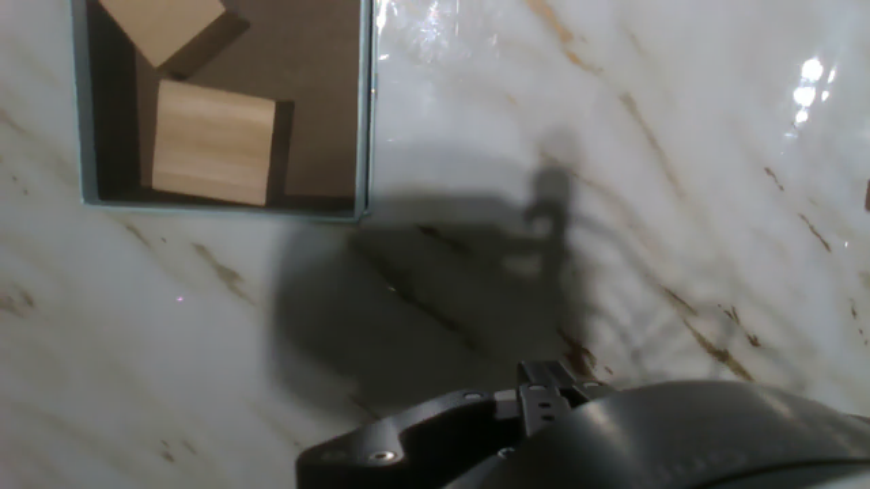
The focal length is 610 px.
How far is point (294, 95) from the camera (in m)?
0.384
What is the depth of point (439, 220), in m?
0.414
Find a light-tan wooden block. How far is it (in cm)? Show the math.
Position in the image: (222, 147)
Edge pixels: (156, 134), (286, 154)
Size in pixels = √((286 − 156)² + (154 − 134)²) = 132 px
Real size ≈ 7.0 cm
Depth = focal length × real size ÷ size in pixels = 610 × 7.0 ÷ 132 = 32.3 cm
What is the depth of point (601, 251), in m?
0.428
